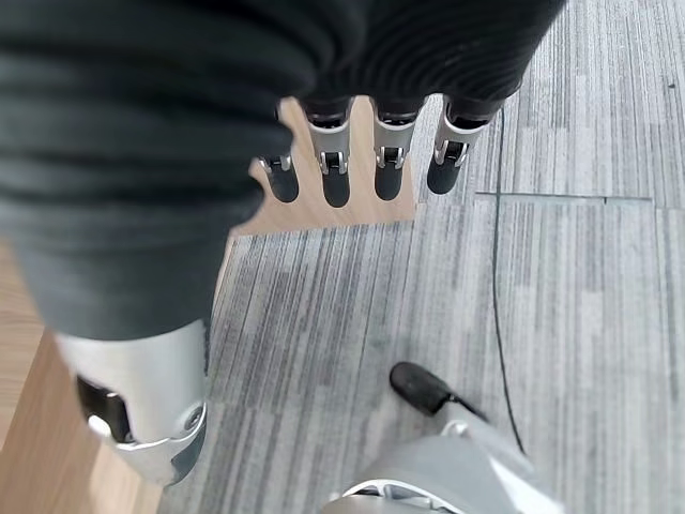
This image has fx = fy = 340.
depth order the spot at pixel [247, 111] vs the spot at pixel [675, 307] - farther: the spot at pixel [675, 307]
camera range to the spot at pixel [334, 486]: 586 mm
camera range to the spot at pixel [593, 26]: 739 mm
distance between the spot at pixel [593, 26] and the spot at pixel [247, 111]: 1052 mm
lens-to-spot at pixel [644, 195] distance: 613 mm
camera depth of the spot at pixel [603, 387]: 542 mm
